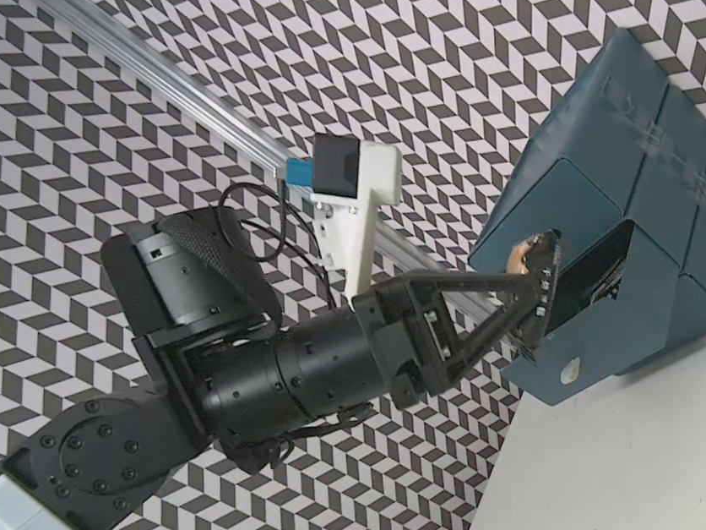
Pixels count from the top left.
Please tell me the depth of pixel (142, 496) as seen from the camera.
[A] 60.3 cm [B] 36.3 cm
B
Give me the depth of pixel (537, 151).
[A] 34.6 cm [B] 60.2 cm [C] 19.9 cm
B
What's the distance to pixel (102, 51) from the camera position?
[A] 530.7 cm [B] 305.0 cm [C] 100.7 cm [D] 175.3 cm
C
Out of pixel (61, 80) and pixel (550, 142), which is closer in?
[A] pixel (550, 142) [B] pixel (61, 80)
A
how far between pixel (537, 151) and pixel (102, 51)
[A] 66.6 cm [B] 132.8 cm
A
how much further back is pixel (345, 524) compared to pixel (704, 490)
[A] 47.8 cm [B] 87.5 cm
A
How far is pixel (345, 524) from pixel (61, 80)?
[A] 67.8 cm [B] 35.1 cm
A
